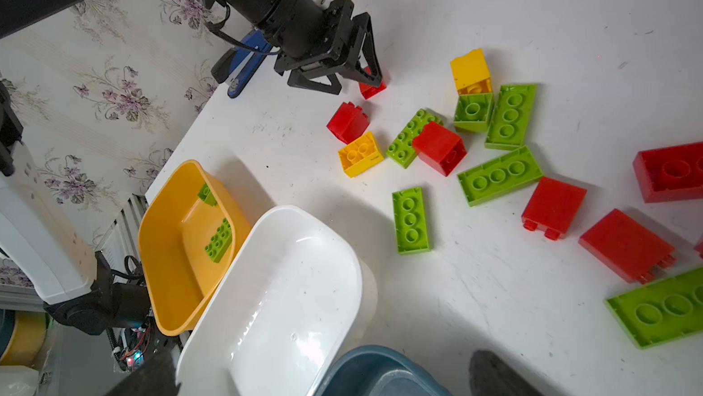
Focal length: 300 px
lateral move to align with the red lego at <555, 201>: right 19.5 centimeters
the hollow yellow brick at <360, 154> left-right relation to gripper: right
forward reach from the gripper tips to the hollow yellow brick at <360, 154>: 28.5 centimeters
